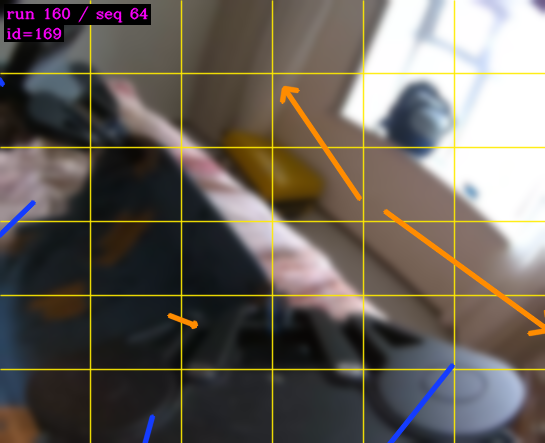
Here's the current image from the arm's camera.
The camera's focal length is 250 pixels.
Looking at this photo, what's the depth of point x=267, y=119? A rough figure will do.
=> about 1.6m
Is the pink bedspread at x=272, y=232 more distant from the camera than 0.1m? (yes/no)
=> yes
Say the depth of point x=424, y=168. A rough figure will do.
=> about 1.2m
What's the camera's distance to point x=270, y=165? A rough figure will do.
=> about 1.4m
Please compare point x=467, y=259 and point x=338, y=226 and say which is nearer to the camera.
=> point x=467, y=259
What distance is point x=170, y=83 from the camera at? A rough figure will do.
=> about 1.8m
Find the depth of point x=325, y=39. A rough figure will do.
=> about 1.2m
